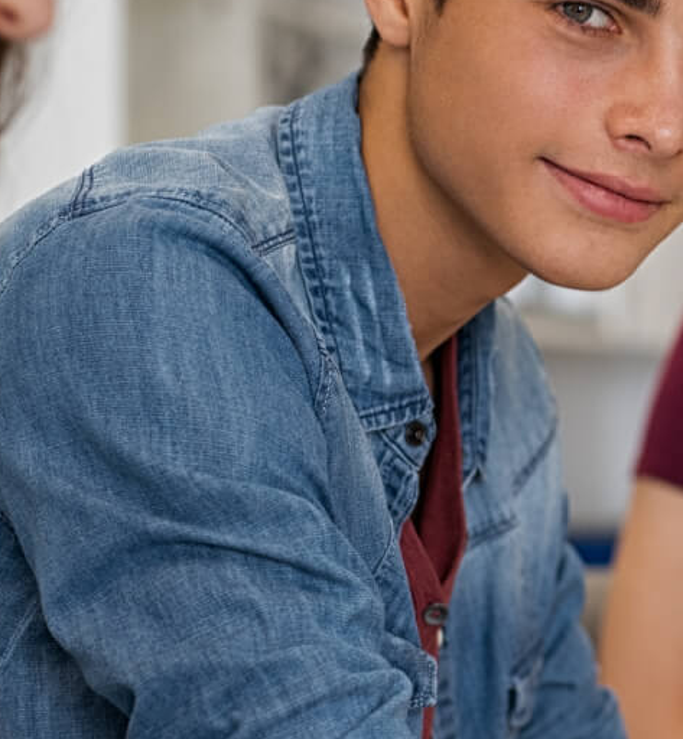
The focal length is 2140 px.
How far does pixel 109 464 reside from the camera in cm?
94

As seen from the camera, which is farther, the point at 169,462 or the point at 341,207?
the point at 341,207

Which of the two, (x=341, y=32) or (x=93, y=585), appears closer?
(x=93, y=585)

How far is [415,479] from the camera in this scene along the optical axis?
3.63 ft

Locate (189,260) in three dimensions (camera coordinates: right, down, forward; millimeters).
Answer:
(-68, -49, 973)

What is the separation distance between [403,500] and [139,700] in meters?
0.24

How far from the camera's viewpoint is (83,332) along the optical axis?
96 centimetres

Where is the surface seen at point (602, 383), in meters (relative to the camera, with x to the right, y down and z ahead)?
(0.55, 0.03, 4.47)

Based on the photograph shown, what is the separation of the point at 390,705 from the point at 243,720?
0.22 ft

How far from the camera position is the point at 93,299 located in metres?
0.96

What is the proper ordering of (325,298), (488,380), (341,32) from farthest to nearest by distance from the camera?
(341,32) → (488,380) → (325,298)

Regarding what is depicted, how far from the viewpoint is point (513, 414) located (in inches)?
51.4

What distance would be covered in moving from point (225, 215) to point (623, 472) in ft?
11.9

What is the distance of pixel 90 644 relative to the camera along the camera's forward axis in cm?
93

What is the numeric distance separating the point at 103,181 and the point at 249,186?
77mm

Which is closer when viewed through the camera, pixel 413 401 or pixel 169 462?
pixel 169 462

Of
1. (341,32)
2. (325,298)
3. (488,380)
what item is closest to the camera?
(325,298)

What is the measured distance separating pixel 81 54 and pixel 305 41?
1.95 feet

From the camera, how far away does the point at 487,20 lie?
3.59 feet

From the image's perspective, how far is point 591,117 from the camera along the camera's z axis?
3.55 ft

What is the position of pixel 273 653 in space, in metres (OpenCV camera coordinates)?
(-0.03, 0.12, 0.89)

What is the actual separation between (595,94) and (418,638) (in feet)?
0.95

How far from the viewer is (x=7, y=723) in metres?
1.01
